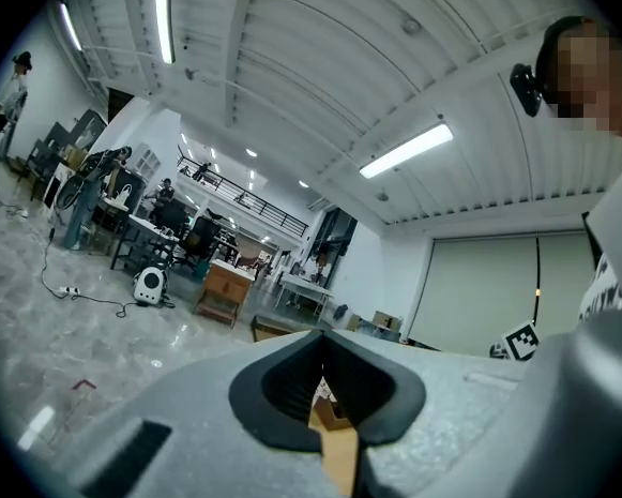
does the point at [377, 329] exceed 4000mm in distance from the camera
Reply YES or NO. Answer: NO
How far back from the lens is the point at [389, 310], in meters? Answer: Estimated at 2.636m.
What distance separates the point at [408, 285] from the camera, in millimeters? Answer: 2526mm.
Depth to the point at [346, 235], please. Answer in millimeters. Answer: The camera is 5160mm from the point at [346, 235].
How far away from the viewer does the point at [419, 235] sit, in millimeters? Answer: It's 2742mm away.
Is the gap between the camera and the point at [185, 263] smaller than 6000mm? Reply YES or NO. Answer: YES
